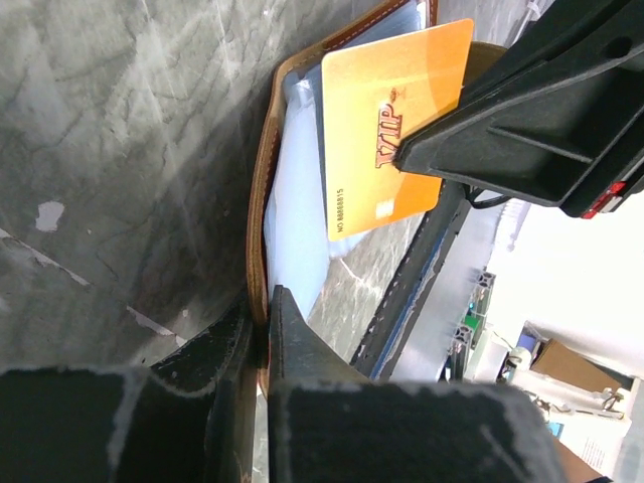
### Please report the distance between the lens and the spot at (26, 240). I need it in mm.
89 millimeters

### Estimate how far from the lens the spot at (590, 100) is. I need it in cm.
17.8 centimeters

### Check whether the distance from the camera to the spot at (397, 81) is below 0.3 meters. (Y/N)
Y

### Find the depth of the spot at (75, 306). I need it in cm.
10.5 centimeters

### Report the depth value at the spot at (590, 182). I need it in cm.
19.1 centimeters

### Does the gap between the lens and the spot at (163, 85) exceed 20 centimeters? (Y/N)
N

